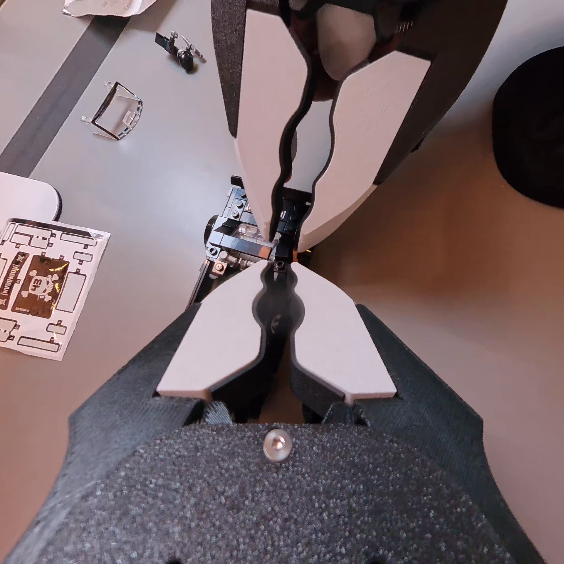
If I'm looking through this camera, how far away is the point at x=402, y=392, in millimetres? 64 millimetres
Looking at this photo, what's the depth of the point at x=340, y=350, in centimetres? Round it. 8 centimetres
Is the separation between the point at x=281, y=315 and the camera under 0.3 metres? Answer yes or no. yes
